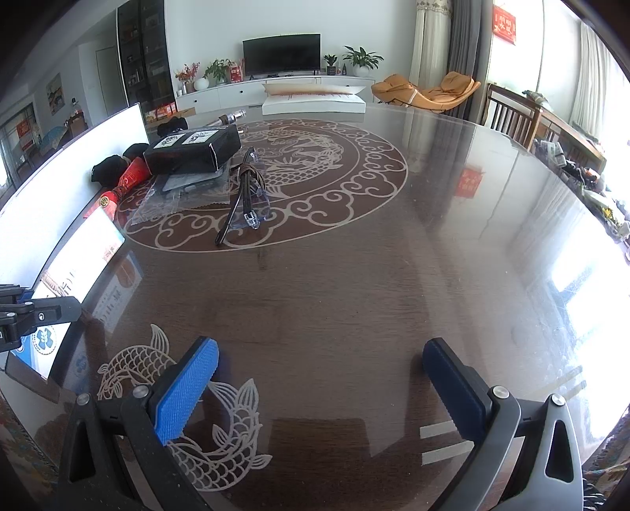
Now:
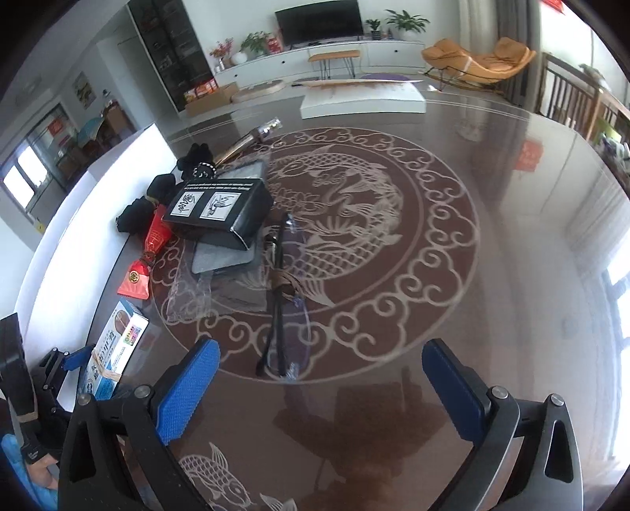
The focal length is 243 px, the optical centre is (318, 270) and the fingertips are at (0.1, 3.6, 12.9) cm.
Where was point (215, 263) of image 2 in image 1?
[185, 182]
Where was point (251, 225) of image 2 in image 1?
[222, 153]
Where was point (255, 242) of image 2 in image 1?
[223, 167]
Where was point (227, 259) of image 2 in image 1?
[197, 178]
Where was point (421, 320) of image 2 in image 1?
[365, 204]
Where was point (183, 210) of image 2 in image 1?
[166, 144]
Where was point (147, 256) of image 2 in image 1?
[119, 189]
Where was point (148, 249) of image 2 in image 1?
[121, 184]
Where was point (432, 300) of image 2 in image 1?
[372, 194]
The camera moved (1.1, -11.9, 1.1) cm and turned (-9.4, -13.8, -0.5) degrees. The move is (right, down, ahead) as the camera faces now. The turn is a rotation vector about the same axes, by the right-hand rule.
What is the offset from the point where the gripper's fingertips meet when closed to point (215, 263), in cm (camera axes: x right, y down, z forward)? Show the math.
In image 1: (185, 182)
Lens distortion: too large to triangulate
Depth by eye ~ 20.4 cm
Right of the camera ~ -9.2 cm
Down from the camera ~ -0.6 cm
From the fingertips = (right, down, depth) - fingertips = (-9.2, -0.6, 20.4) - (0.1, 3.6, 12.9) = (-9.3, -4.2, 7.5) cm
Between the fingers? no
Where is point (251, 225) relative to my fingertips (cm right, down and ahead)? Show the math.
In image 1: (222, 153)
Lens distortion: too large to triangulate
Depth by eye ~ 19.7 cm
Right of the camera ~ -5.7 cm
Down from the camera ~ -3.8 cm
From the fingertips = (right, down, depth) - fingertips = (-5.7, -3.8, 19.7) - (0.1, 3.6, 12.9) = (-5.8, -7.4, 6.8) cm
Between the fingers? no
